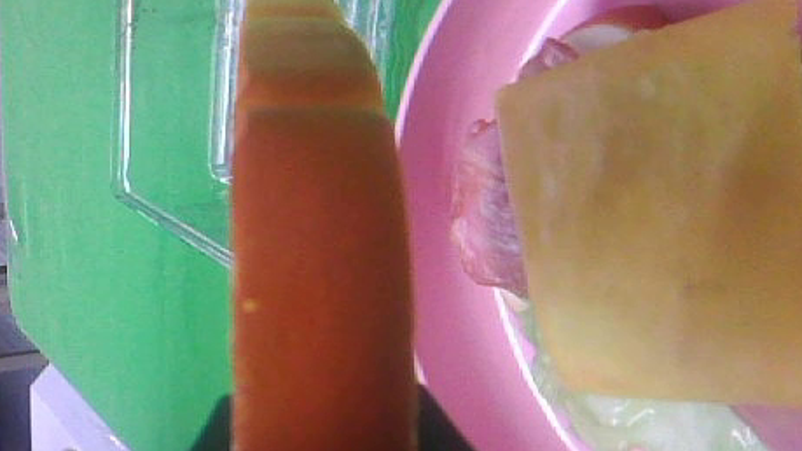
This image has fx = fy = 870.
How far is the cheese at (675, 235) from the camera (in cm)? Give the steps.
Real span ≈ 8.0 cm
Edge pixels: (642, 34), (703, 400)
Span in the image = √((703 - 642)² + (400 - 34)²) = 371 px
Depth = focal length × real span / span in the image = 870 × 8.0 / 371 = 18.8 cm
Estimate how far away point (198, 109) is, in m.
0.431
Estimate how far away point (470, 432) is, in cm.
27.7
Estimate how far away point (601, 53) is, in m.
0.201
